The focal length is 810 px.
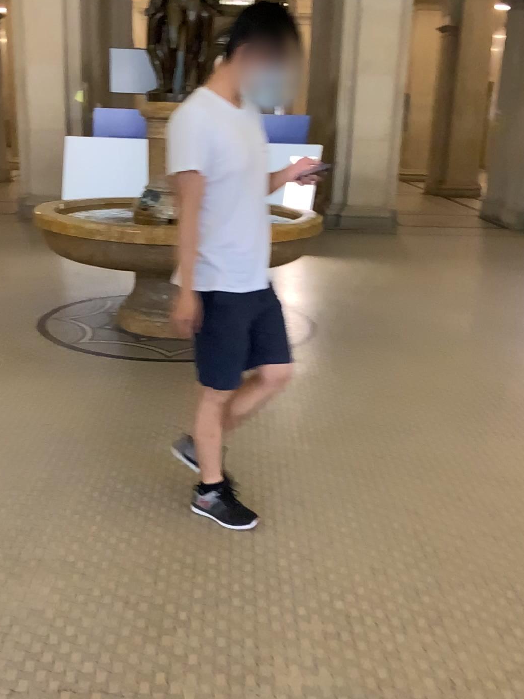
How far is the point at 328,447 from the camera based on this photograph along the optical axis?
12.0 ft

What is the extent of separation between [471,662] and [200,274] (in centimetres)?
141

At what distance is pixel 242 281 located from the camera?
2.66 metres

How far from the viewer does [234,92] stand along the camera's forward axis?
2.56 meters

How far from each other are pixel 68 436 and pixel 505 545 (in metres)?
1.94

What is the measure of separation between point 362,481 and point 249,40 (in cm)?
177

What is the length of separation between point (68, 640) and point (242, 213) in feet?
4.57

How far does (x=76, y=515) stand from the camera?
2938 mm

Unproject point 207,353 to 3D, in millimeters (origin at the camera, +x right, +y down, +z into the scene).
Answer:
(-180, 13, 2680)

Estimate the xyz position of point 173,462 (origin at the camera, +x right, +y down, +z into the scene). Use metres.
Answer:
(-0.38, 0.49, 3.44)

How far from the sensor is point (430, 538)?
9.45 ft

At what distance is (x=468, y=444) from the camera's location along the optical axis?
3.74m

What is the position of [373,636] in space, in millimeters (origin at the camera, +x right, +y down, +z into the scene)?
(322, 825, 2316)

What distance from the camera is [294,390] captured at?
4.30 metres

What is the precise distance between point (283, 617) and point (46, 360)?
272 cm

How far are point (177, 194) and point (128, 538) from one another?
1205mm

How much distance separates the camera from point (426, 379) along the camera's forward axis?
15.0 ft

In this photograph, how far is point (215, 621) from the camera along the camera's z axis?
2354mm
